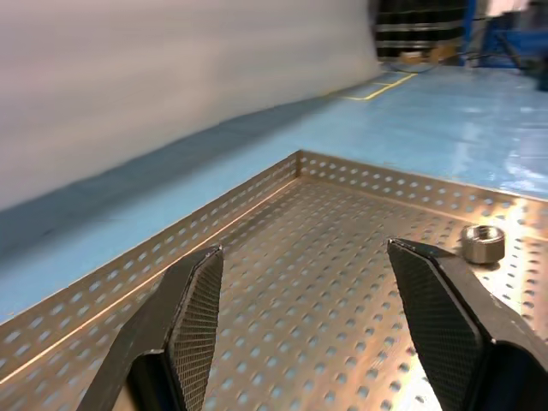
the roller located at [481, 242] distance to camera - 29.7 centimetres
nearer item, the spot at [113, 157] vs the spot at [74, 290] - The spot at [74, 290]
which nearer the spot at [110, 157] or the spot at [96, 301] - The spot at [96, 301]
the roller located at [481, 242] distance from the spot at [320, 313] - 16.2 centimetres
